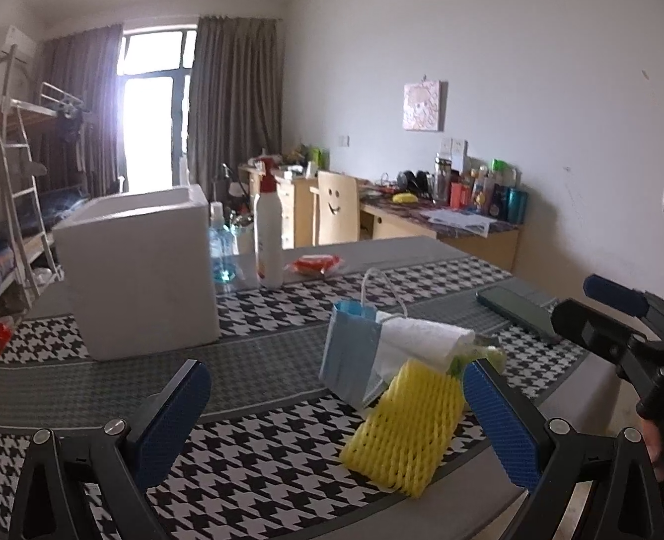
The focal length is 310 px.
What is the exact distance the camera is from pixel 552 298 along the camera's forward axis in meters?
0.450

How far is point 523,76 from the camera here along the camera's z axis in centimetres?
90.1

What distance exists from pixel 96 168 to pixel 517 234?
12.524 ft

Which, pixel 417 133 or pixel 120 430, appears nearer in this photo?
pixel 120 430

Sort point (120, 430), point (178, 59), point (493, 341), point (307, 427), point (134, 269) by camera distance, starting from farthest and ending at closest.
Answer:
point (178, 59) > point (493, 341) > point (134, 269) > point (307, 427) > point (120, 430)

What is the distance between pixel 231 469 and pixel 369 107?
2.147m

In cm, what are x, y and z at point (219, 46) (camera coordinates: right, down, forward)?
(-134.6, -265.5, 275.6)

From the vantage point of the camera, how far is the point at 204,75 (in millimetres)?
2835

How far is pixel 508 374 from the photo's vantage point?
0.918ft

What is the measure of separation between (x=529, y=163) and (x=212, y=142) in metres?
3.279

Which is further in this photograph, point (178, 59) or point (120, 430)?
point (178, 59)

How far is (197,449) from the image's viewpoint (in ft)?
0.617

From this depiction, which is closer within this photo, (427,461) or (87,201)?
(427,461)

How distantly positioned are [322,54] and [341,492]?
305.1 centimetres

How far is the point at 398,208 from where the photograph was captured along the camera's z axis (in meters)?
1.095

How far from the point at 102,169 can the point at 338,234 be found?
307.0 centimetres

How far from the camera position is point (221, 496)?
0.507ft

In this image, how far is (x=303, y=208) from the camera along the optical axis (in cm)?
189.9

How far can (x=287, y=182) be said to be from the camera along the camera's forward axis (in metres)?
1.861

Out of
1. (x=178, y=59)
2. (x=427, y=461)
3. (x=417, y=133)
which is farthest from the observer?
(x=178, y=59)

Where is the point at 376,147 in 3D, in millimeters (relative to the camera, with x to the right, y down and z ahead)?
(291, -813, 1907)

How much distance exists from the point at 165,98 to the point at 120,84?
2.086 ft

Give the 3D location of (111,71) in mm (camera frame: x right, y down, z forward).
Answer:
(-2516, -2259, 2233)
